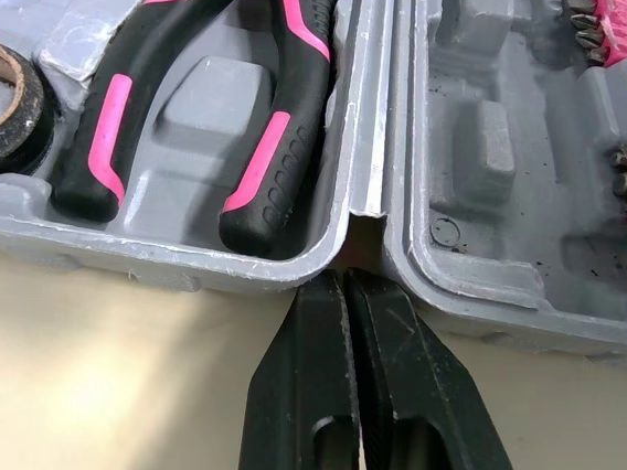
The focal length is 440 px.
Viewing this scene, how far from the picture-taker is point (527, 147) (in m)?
0.125

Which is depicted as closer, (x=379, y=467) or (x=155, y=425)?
(x=379, y=467)

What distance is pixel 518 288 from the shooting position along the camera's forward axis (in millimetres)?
83

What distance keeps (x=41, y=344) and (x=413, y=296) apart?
0.082m

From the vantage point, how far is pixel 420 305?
0.082 m

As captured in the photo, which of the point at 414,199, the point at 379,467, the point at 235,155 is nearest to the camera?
the point at 379,467

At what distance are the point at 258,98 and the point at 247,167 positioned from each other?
0.024 meters

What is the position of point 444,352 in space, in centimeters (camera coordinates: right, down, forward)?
(2.0, 1.8, 6.6)

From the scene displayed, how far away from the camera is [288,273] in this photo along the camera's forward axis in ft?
0.248

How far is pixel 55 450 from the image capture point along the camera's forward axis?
87 mm

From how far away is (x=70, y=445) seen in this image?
0.288ft

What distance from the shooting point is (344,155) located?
86 mm

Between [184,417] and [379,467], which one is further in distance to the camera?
[184,417]

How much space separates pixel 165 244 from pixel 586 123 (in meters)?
0.115

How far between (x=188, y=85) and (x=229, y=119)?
0.049 ft

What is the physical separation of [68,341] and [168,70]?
0.072 m

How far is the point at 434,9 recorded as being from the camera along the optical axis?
11.5 cm

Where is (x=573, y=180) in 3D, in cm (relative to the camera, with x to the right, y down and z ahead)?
(7.0, -1.5, 11.8)

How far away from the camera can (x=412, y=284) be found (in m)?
0.079

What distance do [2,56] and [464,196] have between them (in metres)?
0.114

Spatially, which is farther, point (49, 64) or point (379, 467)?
point (49, 64)

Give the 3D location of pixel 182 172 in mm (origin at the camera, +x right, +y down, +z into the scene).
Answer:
(-31, -15, 103)

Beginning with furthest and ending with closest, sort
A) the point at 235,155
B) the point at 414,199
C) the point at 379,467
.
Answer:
1. the point at 235,155
2. the point at 414,199
3. the point at 379,467
